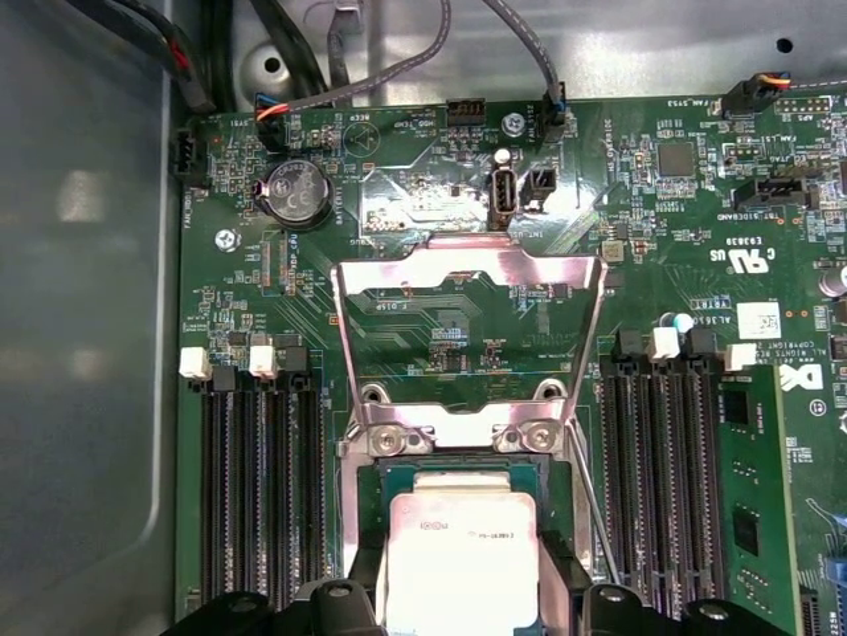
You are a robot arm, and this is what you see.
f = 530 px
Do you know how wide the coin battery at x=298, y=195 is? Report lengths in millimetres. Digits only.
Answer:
23
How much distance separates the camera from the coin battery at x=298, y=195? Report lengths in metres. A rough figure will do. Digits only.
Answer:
0.17
